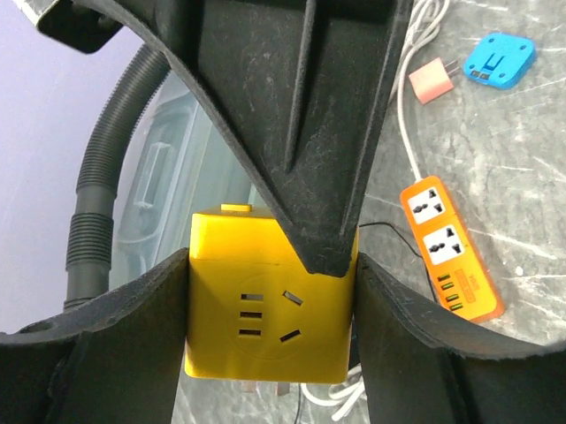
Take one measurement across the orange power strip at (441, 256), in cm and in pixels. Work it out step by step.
True size ≈ 5.1 cm
Edge pixels: (425, 264), (472, 242)
Size in pixels = √((472 - 425)² + (264 - 242)²) = 52 px
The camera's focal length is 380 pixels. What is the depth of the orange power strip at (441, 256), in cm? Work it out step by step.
Depth = focal length × true size / size in pixels = 380 × 5.1 / 52 = 37.3 cm
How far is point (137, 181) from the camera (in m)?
0.474
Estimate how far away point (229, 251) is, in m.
0.129
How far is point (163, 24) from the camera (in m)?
0.097
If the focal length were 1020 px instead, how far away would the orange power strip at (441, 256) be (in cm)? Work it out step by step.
Depth = focal length × true size / size in pixels = 1020 × 5.1 / 52 = 100.0 cm
